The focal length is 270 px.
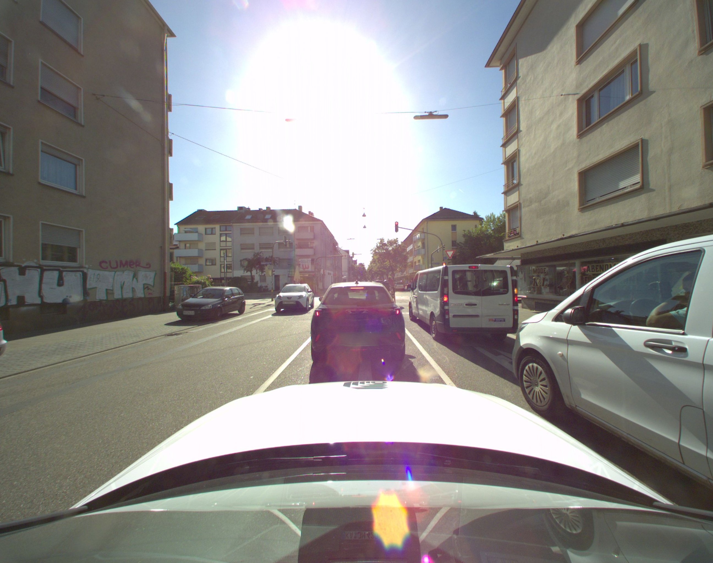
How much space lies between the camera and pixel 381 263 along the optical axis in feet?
194

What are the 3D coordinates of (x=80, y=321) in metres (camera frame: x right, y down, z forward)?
(-10.82, 1.58, 10.26)

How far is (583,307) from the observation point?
2645 mm

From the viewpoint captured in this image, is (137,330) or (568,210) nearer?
(137,330)

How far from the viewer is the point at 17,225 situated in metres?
8.43

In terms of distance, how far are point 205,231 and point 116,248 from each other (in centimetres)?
4092

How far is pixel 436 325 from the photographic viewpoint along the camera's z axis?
22.5 feet

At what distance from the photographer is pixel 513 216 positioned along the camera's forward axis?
49.4 ft

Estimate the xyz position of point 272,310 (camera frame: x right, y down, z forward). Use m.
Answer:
(-5.21, 1.76, 15.63)

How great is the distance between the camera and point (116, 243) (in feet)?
38.7

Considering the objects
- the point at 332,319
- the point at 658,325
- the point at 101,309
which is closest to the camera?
the point at 658,325

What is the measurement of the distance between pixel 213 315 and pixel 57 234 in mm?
5833

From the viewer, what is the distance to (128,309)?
1238 centimetres

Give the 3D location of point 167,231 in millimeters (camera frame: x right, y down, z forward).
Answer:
(-10773, -2685, 14819)

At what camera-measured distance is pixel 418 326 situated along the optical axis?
29.7 ft

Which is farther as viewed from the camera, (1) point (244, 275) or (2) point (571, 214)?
(1) point (244, 275)

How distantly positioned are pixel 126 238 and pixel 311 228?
3611cm

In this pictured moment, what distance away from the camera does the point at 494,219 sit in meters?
48.4

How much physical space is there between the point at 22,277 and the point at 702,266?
48.1ft

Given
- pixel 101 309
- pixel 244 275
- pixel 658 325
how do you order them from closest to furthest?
pixel 658 325
pixel 101 309
pixel 244 275

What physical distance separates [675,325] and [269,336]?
7897 millimetres

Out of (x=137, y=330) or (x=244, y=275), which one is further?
(x=244, y=275)

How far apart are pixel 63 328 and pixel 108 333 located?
2512 millimetres
